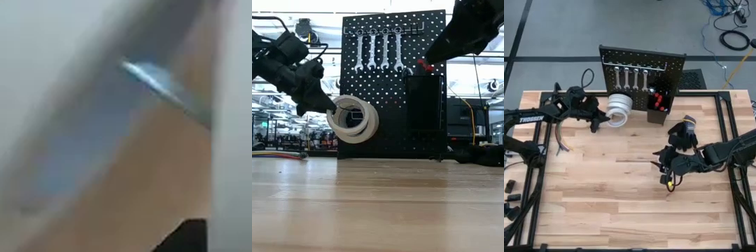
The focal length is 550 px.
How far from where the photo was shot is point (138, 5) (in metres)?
0.10

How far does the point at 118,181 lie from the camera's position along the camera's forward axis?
0.24 metres

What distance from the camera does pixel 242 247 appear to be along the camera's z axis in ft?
0.27

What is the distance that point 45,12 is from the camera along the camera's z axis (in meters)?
0.10

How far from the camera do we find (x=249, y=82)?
0.273 feet

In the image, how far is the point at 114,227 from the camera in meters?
0.23

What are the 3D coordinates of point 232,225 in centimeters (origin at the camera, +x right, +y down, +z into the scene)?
(1.6, 1.5, 8.2)

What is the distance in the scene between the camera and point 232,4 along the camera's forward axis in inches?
3.52

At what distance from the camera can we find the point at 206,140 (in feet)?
0.88

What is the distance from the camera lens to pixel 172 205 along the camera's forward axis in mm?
244

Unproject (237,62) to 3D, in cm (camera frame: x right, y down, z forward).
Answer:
(1.7, -1.0, 8.4)
